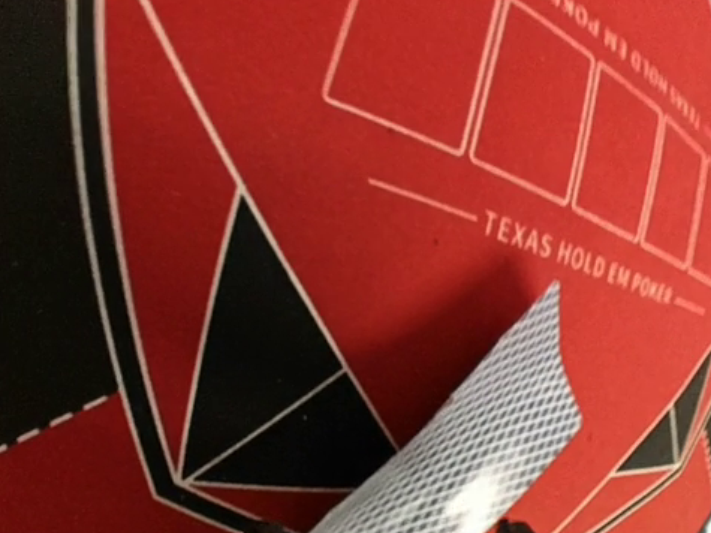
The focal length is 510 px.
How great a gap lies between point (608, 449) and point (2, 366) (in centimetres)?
17.4

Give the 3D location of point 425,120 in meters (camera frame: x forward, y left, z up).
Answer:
(0.106, -0.015, 0.031)

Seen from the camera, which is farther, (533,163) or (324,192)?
(533,163)

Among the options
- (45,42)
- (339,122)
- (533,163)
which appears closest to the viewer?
(45,42)

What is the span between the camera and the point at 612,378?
14.7cm

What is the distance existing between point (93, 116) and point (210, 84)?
22 mm

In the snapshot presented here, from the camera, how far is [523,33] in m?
0.12

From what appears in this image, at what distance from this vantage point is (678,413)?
173 mm

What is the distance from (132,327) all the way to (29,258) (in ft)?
0.07

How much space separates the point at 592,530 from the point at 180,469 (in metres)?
0.15

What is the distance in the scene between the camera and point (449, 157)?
110 mm

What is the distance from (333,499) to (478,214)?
7.3cm

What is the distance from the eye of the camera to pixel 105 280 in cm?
8.2

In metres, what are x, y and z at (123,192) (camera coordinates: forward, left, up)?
(0.082, 0.040, 0.013)

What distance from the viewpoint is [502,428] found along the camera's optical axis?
0.349ft

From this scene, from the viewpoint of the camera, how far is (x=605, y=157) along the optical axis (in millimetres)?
133

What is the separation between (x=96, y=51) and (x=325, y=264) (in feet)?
0.20

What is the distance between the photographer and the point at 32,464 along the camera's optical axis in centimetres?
7.8

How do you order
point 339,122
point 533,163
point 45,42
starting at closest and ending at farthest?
point 45,42, point 339,122, point 533,163

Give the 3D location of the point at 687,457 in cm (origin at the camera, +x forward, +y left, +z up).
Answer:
(18.5, -14.9, -8.6)

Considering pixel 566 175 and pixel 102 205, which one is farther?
pixel 566 175

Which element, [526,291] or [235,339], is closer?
[235,339]

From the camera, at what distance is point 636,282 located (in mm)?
146
